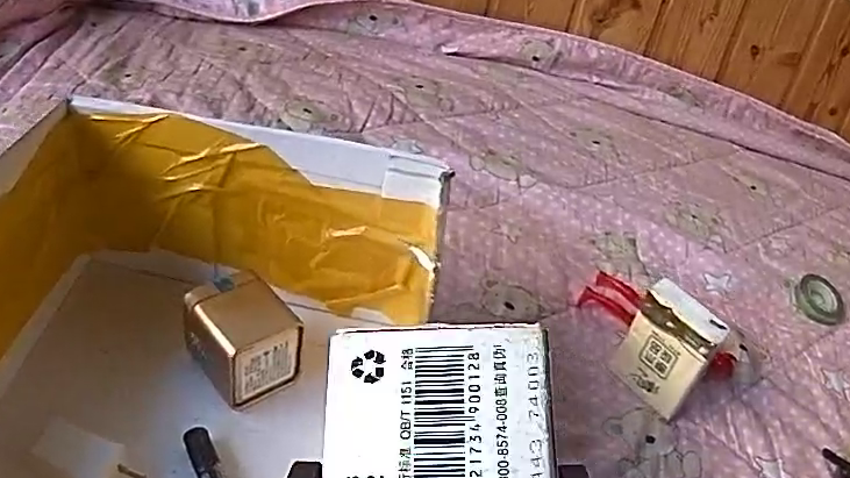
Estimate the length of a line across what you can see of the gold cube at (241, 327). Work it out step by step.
True size ≈ 6.2 cm
Edges: (222, 288), (274, 392)
Apparent size = √((274 − 222)² + (392 − 288)²) = 116 px
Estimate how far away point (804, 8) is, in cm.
68.4
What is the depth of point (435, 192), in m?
0.38
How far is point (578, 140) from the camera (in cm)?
67.8
